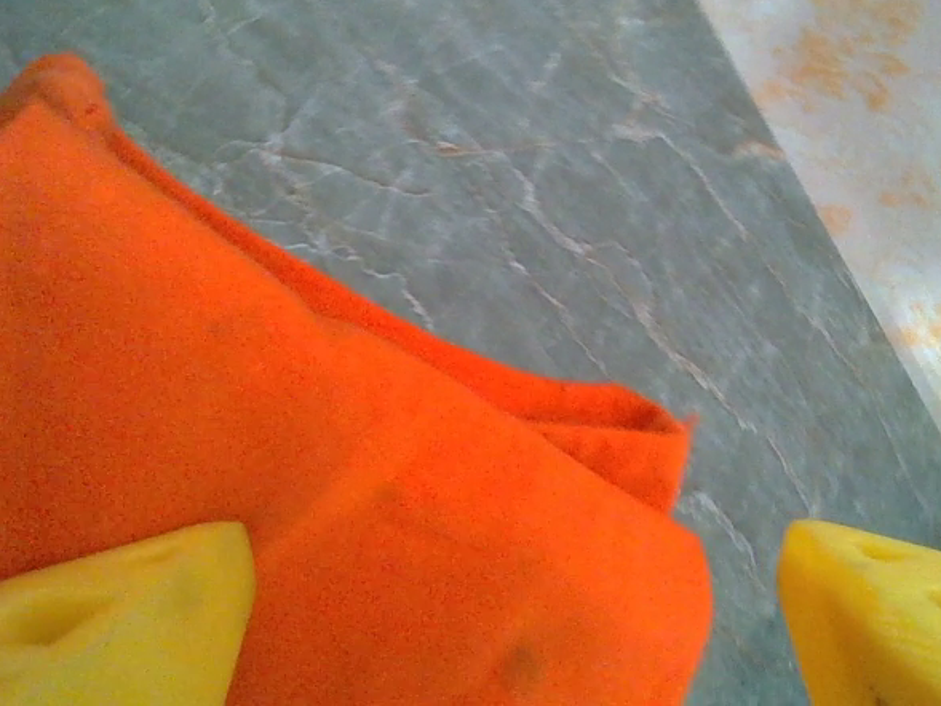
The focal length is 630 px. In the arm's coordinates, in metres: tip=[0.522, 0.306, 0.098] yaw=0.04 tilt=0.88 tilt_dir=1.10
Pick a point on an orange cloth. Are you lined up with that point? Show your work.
Orange cloth: at (467, 542)
Going straight down, the gripper lands at: (392, 534)
Offset right in the picture ≈ 0.018 m
Offset up in the picture ≈ -0.002 m
Picture right, in the arm's axes = (cos(yaw), sin(yaw)) = (cos(0.04), sin(0.04)) = (0.999, 0.040)
Picture up, in the arm's axes = (-sin(yaw), cos(yaw)) = (-0.040, 0.999)
Move = offset right · picture right + offset up · picture up = 0.018 · (0.999, 0.040) + (-0.002) · (-0.040, 0.999) = (0.018, -0.001) m
Goal = tip + move = (0.522, 0.306) + (0.018, -0.001) = (0.540, 0.305) m
Length of the move = √(0.018² + (-0.001)²) = 0.018 m
Lined up (within 0.02 m)? 0.018 < 0.02, so yes
